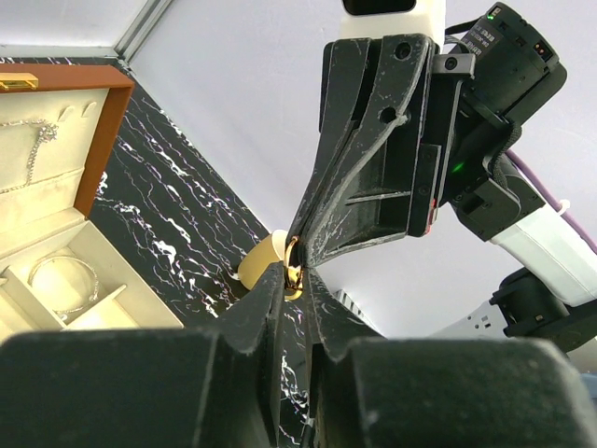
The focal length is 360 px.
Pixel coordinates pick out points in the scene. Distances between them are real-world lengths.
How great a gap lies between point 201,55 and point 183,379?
823mm

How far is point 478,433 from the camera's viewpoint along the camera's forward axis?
0.095 ft

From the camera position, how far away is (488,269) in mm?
804

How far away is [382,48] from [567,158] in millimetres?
674

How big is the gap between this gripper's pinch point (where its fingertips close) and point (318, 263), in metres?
0.013

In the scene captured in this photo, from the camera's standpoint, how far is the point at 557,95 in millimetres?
629

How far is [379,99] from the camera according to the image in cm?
17.0

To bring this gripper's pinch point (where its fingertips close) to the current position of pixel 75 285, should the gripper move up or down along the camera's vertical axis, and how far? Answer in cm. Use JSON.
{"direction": "down", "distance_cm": 4.7}

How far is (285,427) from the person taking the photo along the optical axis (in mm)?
545

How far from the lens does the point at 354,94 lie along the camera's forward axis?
0.177 meters

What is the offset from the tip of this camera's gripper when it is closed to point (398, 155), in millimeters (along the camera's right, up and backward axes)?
(54, 57, -40)

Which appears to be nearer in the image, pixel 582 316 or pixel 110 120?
pixel 110 120

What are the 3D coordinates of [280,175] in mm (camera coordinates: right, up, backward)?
(-44, 118, -819)

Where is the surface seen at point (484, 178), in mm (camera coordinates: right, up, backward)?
(135, 36, -265)

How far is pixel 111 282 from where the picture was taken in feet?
1.412

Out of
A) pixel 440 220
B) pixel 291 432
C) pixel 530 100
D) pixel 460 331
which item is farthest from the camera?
pixel 440 220

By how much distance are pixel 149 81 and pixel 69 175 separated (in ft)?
1.665

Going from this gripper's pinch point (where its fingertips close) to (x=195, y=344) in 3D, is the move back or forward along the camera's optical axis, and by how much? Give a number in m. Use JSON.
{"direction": "back", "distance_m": 0.109}

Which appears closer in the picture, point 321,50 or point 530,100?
point 530,100

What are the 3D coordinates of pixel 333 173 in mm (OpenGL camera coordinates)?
(15, 24, -162)

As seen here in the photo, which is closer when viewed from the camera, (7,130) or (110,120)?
(7,130)

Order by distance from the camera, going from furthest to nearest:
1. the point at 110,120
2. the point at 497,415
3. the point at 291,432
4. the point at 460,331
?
the point at 291,432 > the point at 460,331 > the point at 110,120 > the point at 497,415

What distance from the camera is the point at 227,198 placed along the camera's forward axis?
29.42 inches

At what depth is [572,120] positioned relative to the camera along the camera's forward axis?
641 millimetres

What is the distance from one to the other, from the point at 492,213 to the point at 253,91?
59.8 cm

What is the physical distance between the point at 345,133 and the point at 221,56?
0.668 meters

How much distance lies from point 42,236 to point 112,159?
9.46 inches
